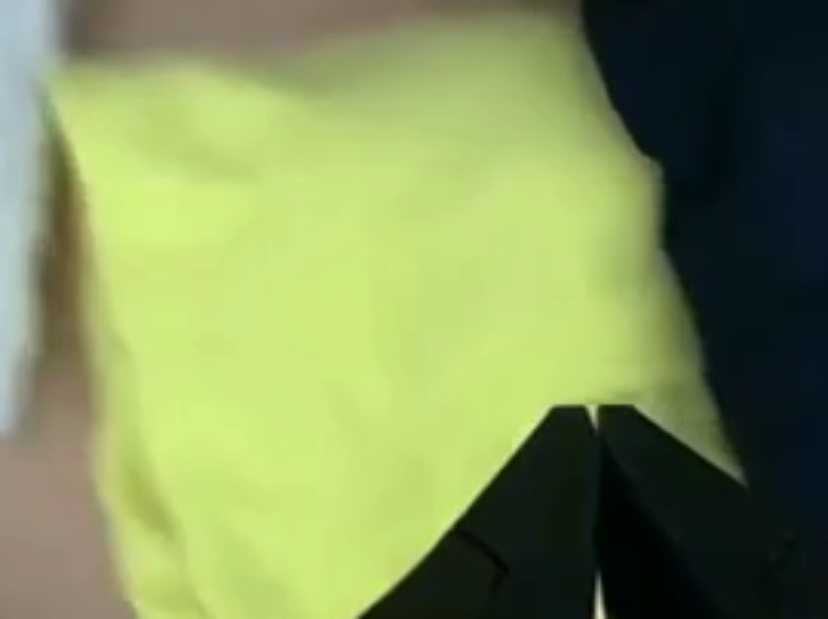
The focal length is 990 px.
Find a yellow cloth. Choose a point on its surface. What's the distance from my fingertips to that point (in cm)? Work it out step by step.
Where the fingertips would meet: at (585, 442), depth ≈ 10.9 cm
Yellow cloth: at (381, 283), depth ≈ 23.6 cm
Ahead = object depth - fingertip depth = 23.6 - 10.9 = 12.7 cm
Right of the fingertips ≈ -3.6 cm
Down from the fingertips ≈ -1.6 cm
Total distance = √(ahead² + right² + down²) = √(12.7² + (-3.6)² + (-1.6)²) = 13.3 cm
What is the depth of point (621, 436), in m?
0.095
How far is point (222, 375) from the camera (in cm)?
23.8
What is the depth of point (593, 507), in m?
0.079
